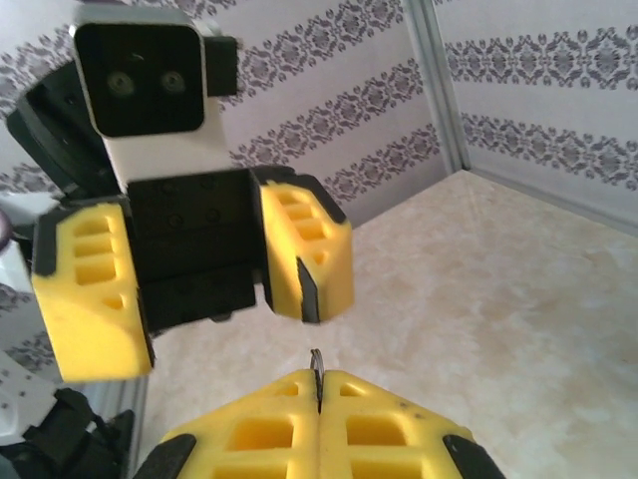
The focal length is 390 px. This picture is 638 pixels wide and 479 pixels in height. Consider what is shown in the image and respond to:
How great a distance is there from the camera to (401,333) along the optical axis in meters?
0.52

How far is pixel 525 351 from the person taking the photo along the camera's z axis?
0.42 m

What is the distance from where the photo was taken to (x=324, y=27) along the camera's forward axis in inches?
26.47

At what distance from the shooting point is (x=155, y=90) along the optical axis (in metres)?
0.15

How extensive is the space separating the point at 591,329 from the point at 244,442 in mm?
460

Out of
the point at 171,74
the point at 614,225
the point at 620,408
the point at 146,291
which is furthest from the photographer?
the point at 614,225

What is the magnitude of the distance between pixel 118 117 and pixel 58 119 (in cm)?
8.2

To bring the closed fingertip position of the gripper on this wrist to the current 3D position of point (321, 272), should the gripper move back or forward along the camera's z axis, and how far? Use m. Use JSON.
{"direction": "forward", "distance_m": 0.028}

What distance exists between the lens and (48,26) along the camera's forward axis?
1.849ft

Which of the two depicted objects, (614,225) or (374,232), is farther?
(374,232)

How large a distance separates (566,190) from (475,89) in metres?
0.24

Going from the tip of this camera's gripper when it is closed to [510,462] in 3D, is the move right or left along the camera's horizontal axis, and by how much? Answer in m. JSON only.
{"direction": "right", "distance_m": 0.169}

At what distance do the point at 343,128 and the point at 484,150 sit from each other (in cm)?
27.8

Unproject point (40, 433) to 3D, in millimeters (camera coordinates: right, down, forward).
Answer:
(-309, 210, 429)

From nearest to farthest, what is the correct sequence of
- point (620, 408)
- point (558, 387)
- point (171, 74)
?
point (171, 74) → point (620, 408) → point (558, 387)

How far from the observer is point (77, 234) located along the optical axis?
128 millimetres

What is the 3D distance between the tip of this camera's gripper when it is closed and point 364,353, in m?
0.44

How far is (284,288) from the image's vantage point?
15.5 cm

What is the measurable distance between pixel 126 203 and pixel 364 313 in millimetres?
453

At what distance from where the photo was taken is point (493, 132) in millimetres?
705

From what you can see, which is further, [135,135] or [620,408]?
[620,408]

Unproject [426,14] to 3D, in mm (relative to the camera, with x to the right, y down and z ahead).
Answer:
(190, -408, 692)

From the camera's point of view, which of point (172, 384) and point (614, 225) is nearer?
point (614, 225)

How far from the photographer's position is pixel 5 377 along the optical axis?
0.41m

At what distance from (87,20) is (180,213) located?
0.07m

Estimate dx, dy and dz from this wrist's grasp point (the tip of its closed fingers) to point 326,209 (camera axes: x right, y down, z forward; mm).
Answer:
(2, -49, 59)

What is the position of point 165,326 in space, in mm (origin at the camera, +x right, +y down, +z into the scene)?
(-69, 37, 176)
